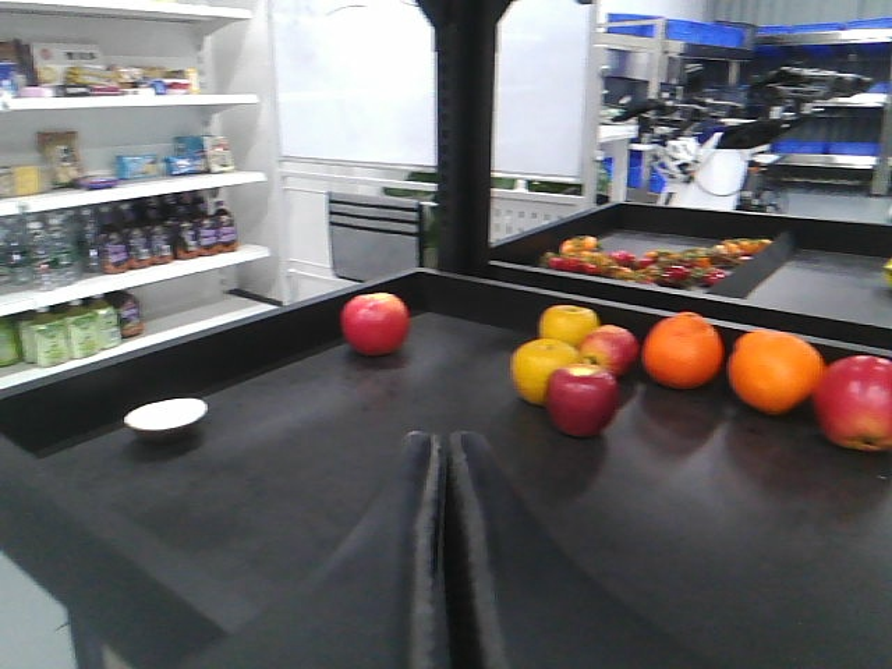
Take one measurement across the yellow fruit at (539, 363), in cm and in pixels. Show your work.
True span ≈ 8.1 cm
Edges: (517, 390), (560, 340)
Apparent span = √((560 - 517)² + (390 - 340)²) = 66 px
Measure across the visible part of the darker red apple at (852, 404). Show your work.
True span ≈ 9.5 cm
Edges: (852, 356), (852, 448)
Apparent span = 448 - 356 = 92 px
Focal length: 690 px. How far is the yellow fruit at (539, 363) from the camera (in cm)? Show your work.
Depth = focal length · true span / apparent span = 690 · 8.1 / 66 = 84.7 cm
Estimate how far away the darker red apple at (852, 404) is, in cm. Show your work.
Depth = focal length · true span / apparent span = 690 · 9.5 / 92 = 71.2 cm
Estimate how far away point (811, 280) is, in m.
1.335
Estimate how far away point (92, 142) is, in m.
2.613
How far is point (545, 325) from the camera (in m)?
0.971
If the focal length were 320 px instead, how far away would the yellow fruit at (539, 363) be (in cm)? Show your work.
Depth = focal length · true span / apparent span = 320 · 8.1 / 66 = 39.3 cm
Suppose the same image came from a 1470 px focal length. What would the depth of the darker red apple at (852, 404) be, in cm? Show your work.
Depth = focal length · true span / apparent span = 1470 · 9.5 / 92 = 151.8 cm
